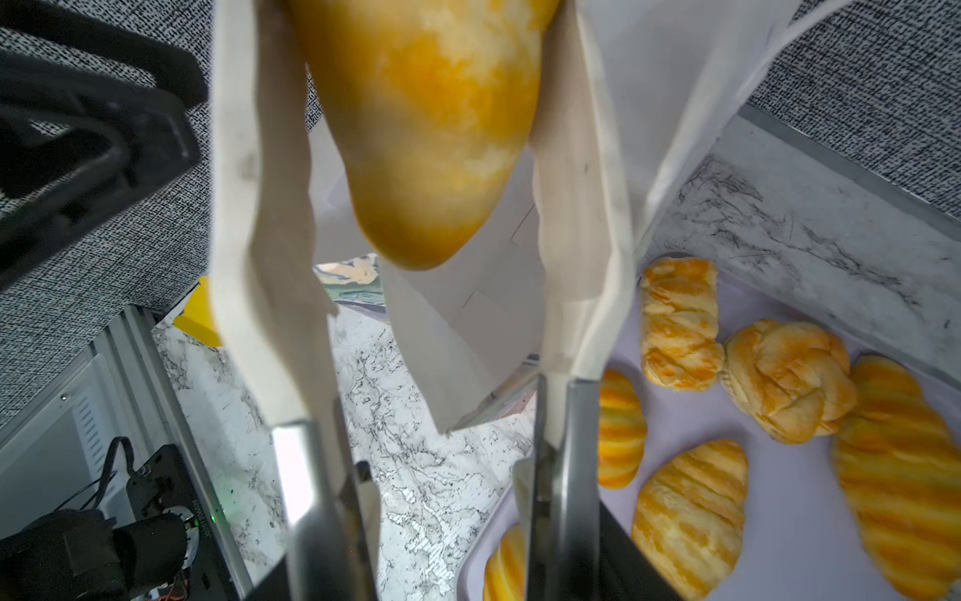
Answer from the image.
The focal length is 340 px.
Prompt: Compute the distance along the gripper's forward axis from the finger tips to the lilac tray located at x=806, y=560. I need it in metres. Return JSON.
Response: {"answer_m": 0.079}

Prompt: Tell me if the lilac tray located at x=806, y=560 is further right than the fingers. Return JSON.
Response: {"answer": true}

